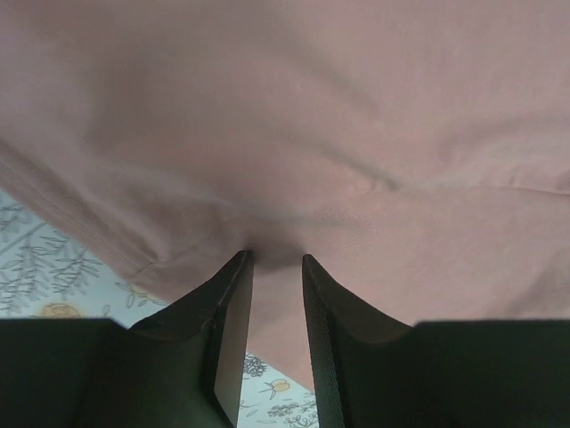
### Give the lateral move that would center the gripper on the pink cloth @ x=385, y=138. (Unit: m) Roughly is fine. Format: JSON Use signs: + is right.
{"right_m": 0.04}

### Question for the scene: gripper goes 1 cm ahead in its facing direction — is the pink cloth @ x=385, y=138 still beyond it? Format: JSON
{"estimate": true}

